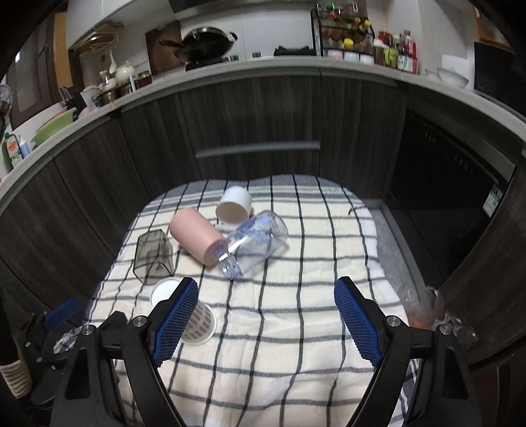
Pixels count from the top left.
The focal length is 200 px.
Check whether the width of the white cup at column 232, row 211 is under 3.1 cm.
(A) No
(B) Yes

(A)

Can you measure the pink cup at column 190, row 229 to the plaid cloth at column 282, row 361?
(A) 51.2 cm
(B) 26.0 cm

(B)

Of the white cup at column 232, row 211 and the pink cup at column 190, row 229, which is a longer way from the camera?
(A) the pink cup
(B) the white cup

(B)

